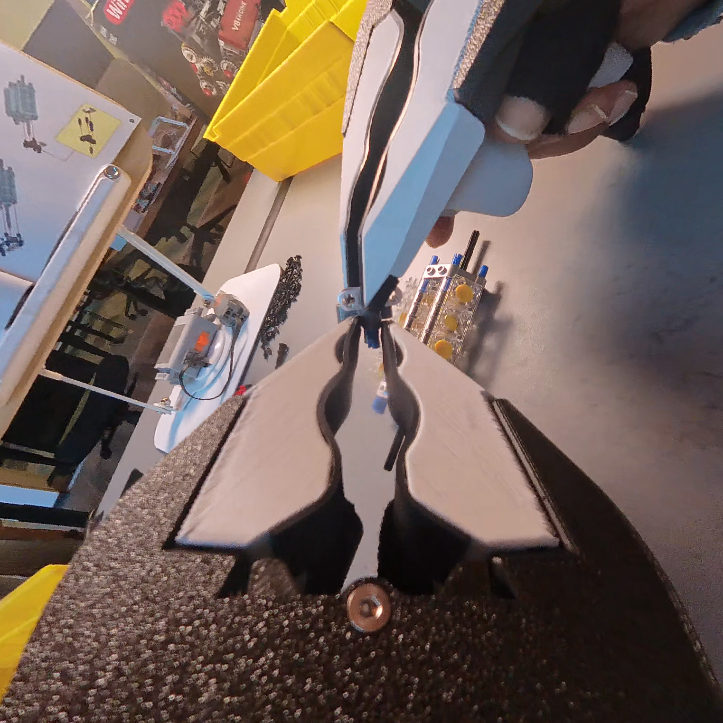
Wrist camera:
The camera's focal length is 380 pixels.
1. Estimate depth: the point at (138, 104).
A) 168.7 cm B) 95.0 cm C) 53.5 cm D) 30.1 cm
A
2. What's the straight distance from the point at (492, 69) over to the point at (516, 479)?
A) 6.9 cm B) 10.4 cm
B
3. How far are the point at (53, 521) and the point at (437, 434) from each other?
A) 215.1 cm B) 49.8 cm C) 447.1 cm D) 103.5 cm
A
4. what depth is the point at (437, 434) at
A) 8.5 cm B) 12.9 cm
A
5. Is the point at (53, 521) more than 80 cm from where the picture was taken?
A) No B) Yes
B
6. What's the z-distance of the point at (492, 69) from the camera?
A) 17.5 cm B) 10.1 cm C) 5.8 cm
B
7. i need the depth for the point at (516, 479)
A) 4.1 cm B) 7.4 cm
B
8. From where the camera stands, is the point at (604, 291) or the point at (571, 38) closer?
A) the point at (571, 38) B) the point at (604, 291)
A
